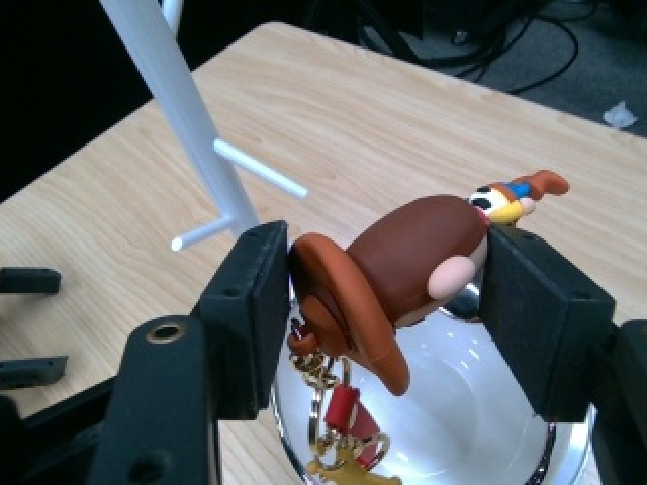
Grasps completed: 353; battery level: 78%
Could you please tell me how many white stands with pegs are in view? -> There is one white stand with pegs.
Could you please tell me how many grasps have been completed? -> 353 grasps have been completed.
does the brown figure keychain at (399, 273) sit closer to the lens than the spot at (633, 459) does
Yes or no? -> no
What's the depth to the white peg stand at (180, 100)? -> 21.0 cm
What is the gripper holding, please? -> A brown cowboy figure keychain
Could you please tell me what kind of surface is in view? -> It is a table with a light wood-grain top.
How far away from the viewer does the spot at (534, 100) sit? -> 131.0 cm
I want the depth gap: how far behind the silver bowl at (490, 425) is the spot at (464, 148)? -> 16.3 cm
